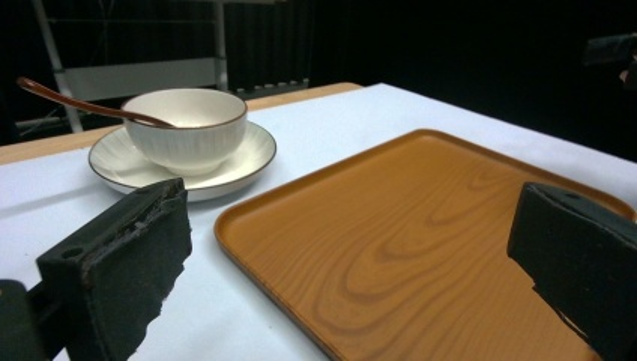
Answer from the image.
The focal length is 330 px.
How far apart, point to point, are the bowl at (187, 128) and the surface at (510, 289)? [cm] 28.7 centimetres
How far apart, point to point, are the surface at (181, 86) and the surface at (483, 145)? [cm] 165.9 centimetres
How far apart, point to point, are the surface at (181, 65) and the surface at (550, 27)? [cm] 159.2 centimetres
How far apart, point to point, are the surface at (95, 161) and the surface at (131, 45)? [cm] 175.9 centimetres
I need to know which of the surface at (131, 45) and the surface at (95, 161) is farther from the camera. the surface at (131, 45)
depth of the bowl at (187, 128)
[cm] 27.2 centimetres
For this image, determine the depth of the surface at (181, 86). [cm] 174.9 centimetres
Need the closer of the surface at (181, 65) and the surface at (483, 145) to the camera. the surface at (483, 145)
